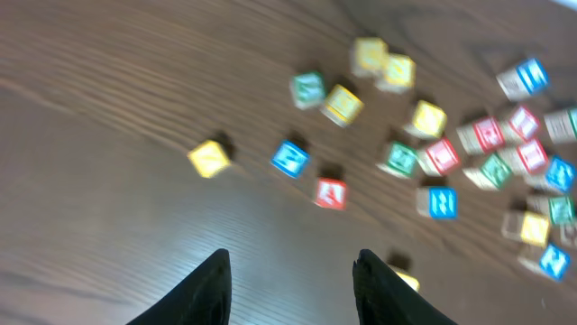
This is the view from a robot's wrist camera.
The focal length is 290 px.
Left or right of the claw is the blue block at pixel (442,194)?
A. right B. left
Answer: A
Say the depth of the blue block at pixel (442,194).
A. 0.33 m B. 0.68 m C. 0.47 m
Answer: A
Figure out the distance from the fingertips to the yellow block at pixel (209,159).
A. 0.11 m B. 0.24 m C. 0.05 m
Answer: B
